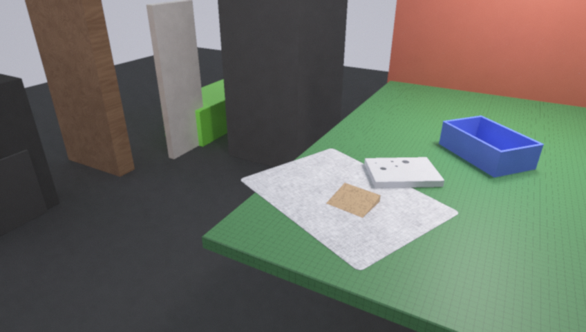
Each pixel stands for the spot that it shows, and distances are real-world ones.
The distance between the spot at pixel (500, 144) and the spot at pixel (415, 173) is 315 millimetres.
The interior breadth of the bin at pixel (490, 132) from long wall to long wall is 117 millimetres.
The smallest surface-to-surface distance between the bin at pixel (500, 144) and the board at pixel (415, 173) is 108 millimetres.
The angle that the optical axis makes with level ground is 27 deg.
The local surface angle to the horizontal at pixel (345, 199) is 12 deg.
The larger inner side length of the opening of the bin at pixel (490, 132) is 193 millimetres.
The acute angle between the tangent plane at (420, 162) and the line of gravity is 90 deg.
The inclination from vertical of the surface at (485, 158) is 0 deg.
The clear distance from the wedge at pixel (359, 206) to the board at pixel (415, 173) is 45 millimetres.
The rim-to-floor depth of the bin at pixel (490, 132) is 61 millimetres.
